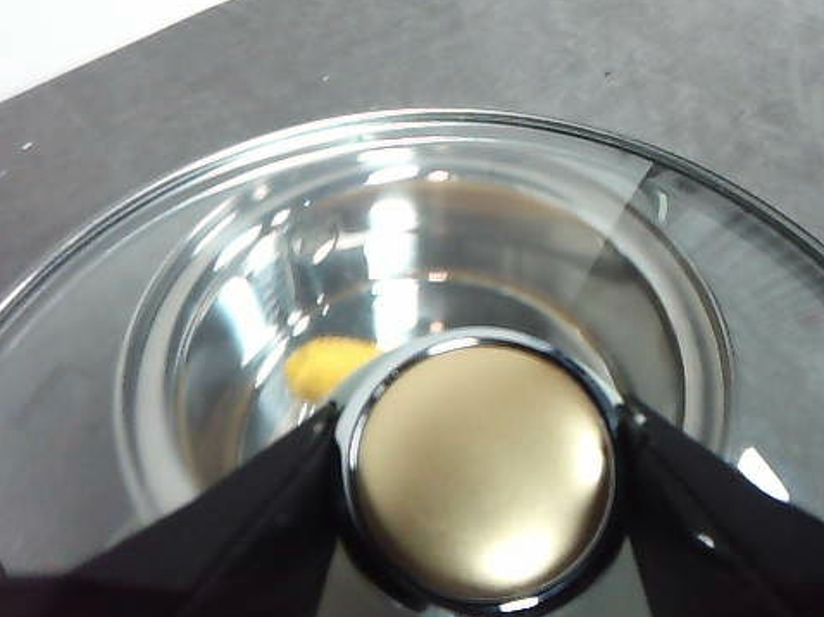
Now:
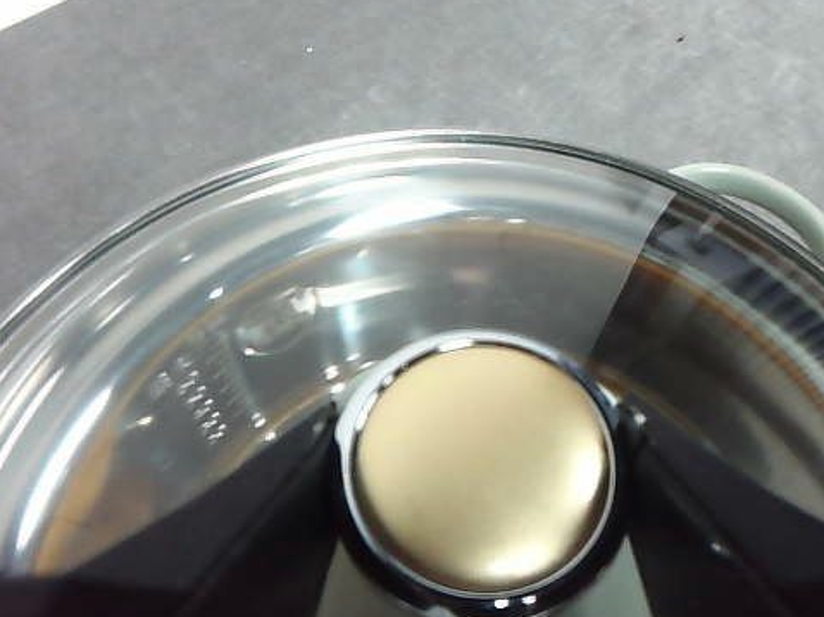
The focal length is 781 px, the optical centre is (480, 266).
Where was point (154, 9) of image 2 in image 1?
[207, 48]
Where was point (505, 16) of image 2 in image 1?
[475, 55]
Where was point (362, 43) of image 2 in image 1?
[365, 74]
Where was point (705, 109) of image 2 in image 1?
[623, 124]
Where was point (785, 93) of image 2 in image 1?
[683, 113]
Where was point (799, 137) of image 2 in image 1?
[691, 144]
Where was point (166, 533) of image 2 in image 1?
on the gripper
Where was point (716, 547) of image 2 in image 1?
on the gripper
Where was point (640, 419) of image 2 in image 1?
on the gripper
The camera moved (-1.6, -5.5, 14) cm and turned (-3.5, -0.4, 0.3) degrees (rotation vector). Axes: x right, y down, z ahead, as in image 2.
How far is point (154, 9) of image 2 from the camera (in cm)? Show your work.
Same point in image 1: (207, 48)
Lens distortion: small
With the camera's turn undone = (207, 48) rotated by (3.5, 0.4, -0.3) degrees = (207, -2)
Parallax in x = 207 - 154 = 53 px
Pixels from centre = 207 - 480 = -273 px
Depth = (focal length * move right - pixels from centre * move ahead) / parallax = (781 * (-1.6) - (-273) * 14) / 53 = (-1249.6 - (-3822)) / 53 = 2572.4 / 53 = 48.5 cm
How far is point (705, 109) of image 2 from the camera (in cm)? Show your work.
Same point in image 1: (623, 124)
Lens distortion: small
With the camera's turn undone = (623, 124) rotated by (3.5, 0.4, -0.3) degrees = (630, 73)
Parallax in x = 630 - 705 = -75 px
Pixels from centre = 630 - 480 = 150 px
Depth = (focal length * move right - pixels from centre * move ahead) / parallax = (781 * (-1.6) - 150 * 14) / (-75) = (-1249.6 - 2100) / (-75) = -3349.6 / (-75) = 44.7 cm
